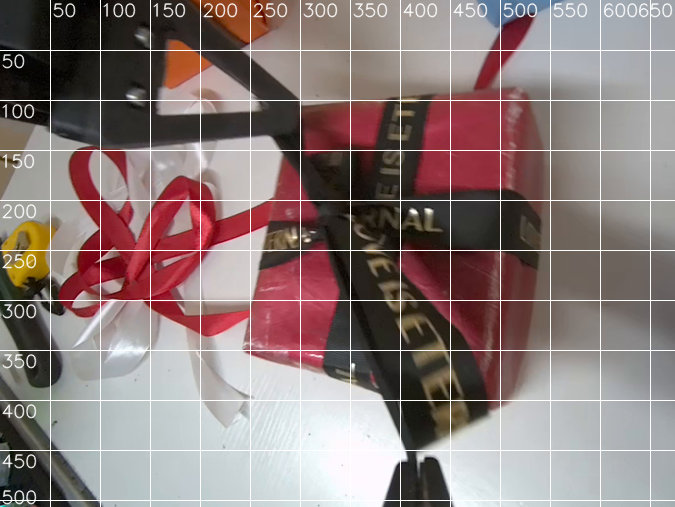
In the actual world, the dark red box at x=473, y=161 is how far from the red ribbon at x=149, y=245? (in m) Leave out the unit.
0.316

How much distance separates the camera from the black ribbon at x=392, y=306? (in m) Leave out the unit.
0.127

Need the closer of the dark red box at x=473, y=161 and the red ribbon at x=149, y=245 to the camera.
dark red box

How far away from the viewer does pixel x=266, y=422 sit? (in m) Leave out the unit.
0.287

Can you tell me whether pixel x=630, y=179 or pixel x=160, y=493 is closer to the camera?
pixel x=630, y=179

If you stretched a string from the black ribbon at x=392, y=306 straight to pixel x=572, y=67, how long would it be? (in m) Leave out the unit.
0.206

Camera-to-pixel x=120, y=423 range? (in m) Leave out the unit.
0.374

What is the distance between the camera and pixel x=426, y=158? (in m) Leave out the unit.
0.181

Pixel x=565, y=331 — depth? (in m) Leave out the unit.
0.195

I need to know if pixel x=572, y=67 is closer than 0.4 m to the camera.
yes

